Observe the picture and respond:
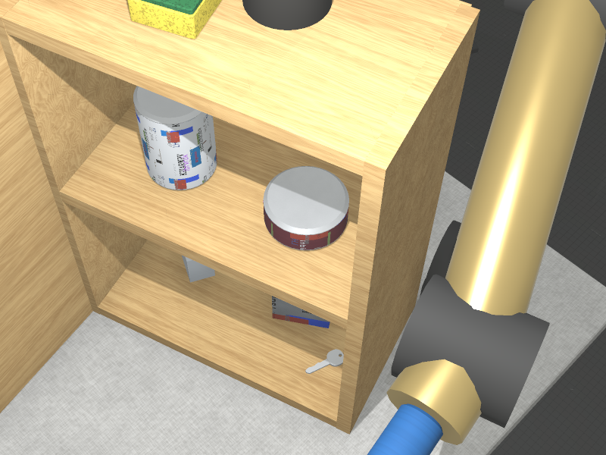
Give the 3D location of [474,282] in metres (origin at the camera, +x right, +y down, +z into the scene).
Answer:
(0.138, 0.044, 0.740)

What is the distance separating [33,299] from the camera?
40.33 inches

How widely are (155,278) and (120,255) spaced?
5.4 centimetres

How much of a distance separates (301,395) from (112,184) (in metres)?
0.333

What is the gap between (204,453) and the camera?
41.54 inches

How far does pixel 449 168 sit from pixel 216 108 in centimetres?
157.2

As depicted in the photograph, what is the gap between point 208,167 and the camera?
0.947 metres

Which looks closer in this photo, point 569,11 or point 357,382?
point 569,11

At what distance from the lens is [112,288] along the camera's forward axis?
116.0 cm

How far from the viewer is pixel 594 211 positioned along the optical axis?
7.085ft

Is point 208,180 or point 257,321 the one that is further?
point 257,321

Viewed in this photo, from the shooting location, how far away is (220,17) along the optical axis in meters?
0.765

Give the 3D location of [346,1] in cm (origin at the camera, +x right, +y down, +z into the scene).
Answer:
(3.7, -19.1, 77.8)

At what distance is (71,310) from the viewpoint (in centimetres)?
110.9

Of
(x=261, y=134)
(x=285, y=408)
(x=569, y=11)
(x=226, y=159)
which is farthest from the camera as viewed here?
(x=285, y=408)

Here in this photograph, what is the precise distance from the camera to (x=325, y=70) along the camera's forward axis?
73.0cm

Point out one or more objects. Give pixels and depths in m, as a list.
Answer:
- can (175, 141): 0.888 m

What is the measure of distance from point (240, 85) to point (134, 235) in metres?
0.486
